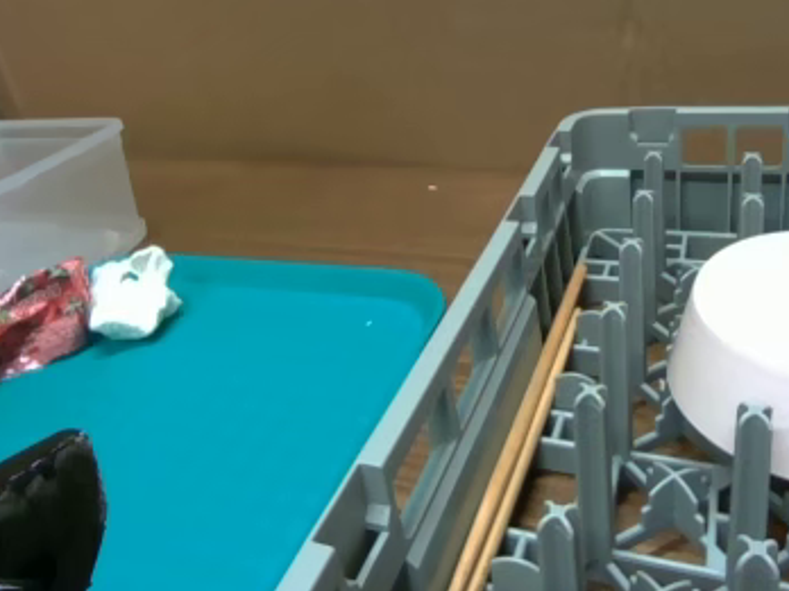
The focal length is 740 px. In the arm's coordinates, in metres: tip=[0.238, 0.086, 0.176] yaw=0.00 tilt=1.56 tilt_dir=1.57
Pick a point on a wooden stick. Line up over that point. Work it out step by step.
Wooden stick: pixel (524, 433)
Spot straight below the gripper: below the image
Error right in the image ≈ 0.013 m
Error up in the image ≈ 0.176 m
Image right, in the arm's axes = (cos(yaw), sin(yaw)) = (cos(0.00), sin(0.00)) = (1.000, 0.000)
Image up, in the arm's axes = (-sin(yaw), cos(yaw)) = (0.000, 1.000)
Move = error right × image right + error up × image up = 0.013 × (1.000, 0.000) + 0.176 × (0.000, 1.000) = (0.013, 0.176) m
Goal = tip + move = (0.238, 0.086) + (0.013, 0.176) = (0.251, 0.262) m
Distance to move = √(0.013² + 0.176²) = 0.176 m
Already lined up (within 0.02 m)? 0.176 ≥ 0.02, so no
